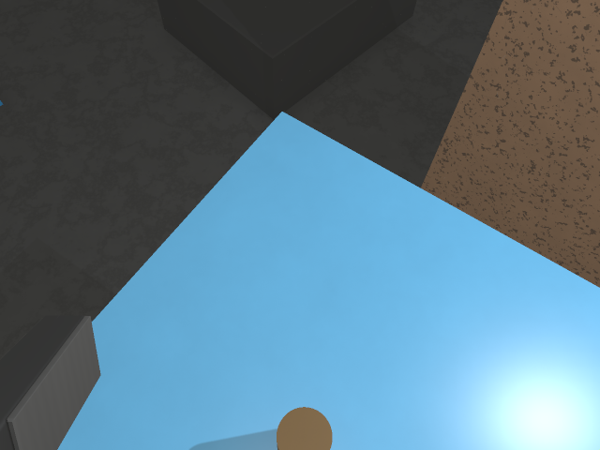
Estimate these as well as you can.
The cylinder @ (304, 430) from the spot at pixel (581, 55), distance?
520mm
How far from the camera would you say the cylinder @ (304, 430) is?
308mm
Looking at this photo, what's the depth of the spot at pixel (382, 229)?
461mm
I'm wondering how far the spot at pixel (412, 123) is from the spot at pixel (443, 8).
514mm
